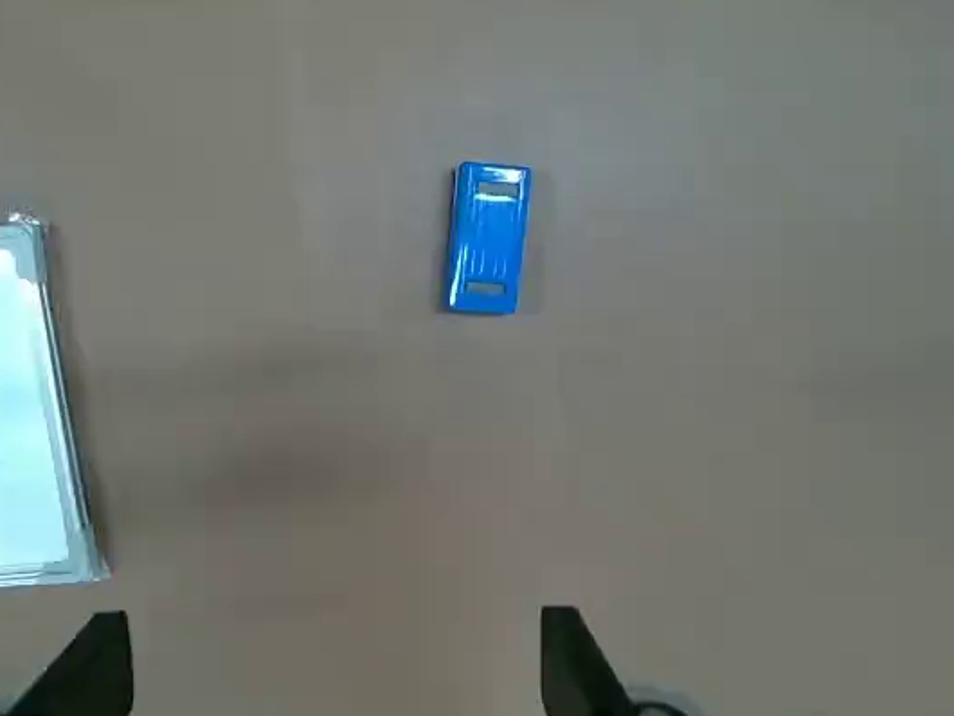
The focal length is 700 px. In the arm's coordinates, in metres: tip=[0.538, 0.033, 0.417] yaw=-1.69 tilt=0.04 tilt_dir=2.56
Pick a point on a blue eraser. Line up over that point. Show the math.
Blue eraser: pixel (492, 193)
Spot straight below the gripper: (381, 357)
Offset right in the picture ≈ 0.083 m
Offset up in the picture ≈ 0.125 m
Picture right, in the arm's axes = (cos(yaw), sin(yaw)) = (cos(-1.69), sin(-1.69)) = (-0.119, -0.993)
Picture up, in the arm's axes = (-sin(yaw), cos(yaw)) = (0.993, -0.119)
Move = offset right · picture right + offset up · picture up = 0.083 · (-0.119, -0.993) + 0.125 · (0.993, -0.119) = (0.114, -0.097) m
Goal = tip + move = (0.538, 0.033) + (0.114, -0.097) = (0.652, -0.064) m
Distance to move = √(0.114² + (-0.097)²) = 0.150 m
Lined up before moving (within 0.02 m)? 0.150 ≥ 0.02, so no
